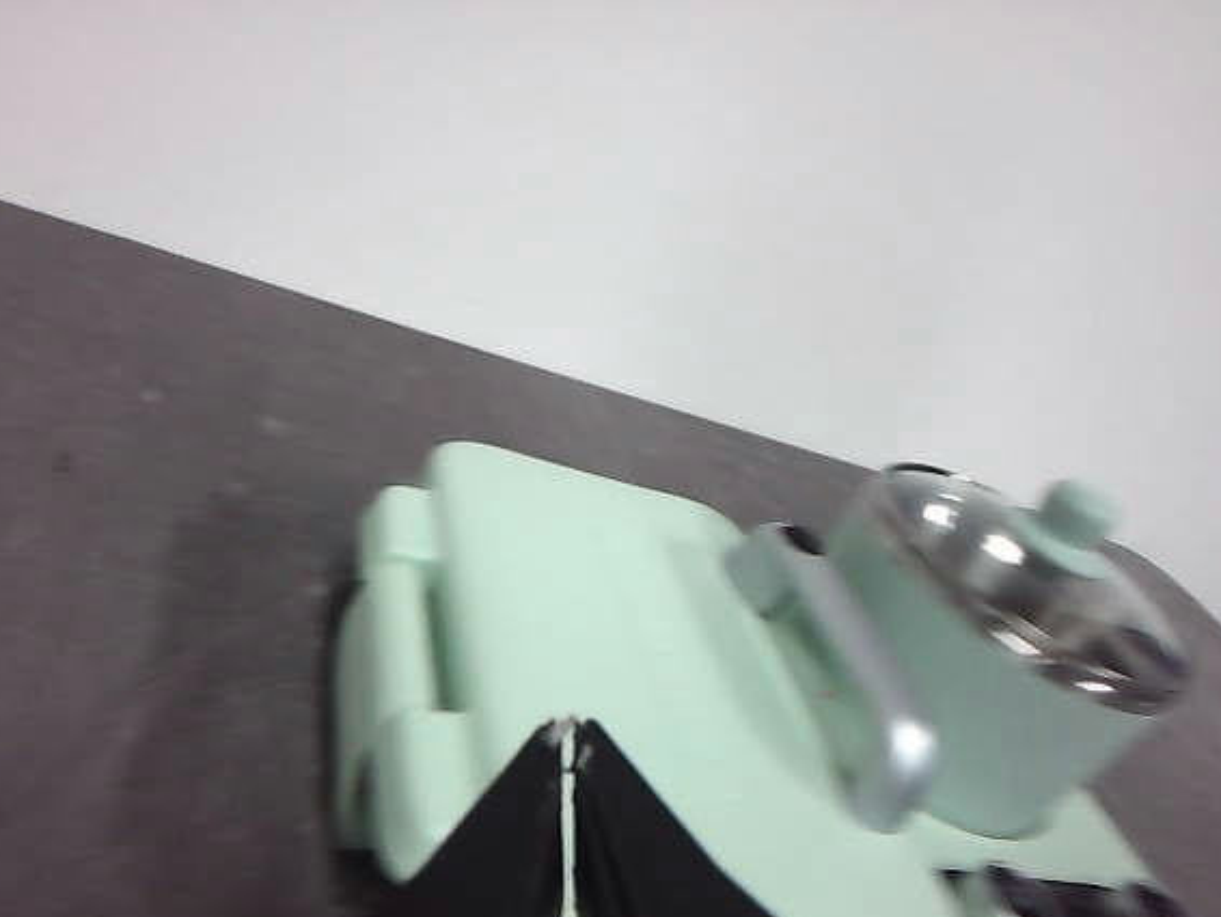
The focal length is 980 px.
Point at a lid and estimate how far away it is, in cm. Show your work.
Pixel: (1030, 572)
Edge pixels: (937, 468), (1181, 687)
Apparent size = sqrt((1181 - 937)^2 + (687 - 468)^2) = 328 px
True size ≈ 14.2 cm
Distance = focal length * true size / apparent size = 980 * 14.2 / 328 = 42.4 cm
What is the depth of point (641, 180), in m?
0.72
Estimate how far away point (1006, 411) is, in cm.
92.5
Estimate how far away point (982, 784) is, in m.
0.41
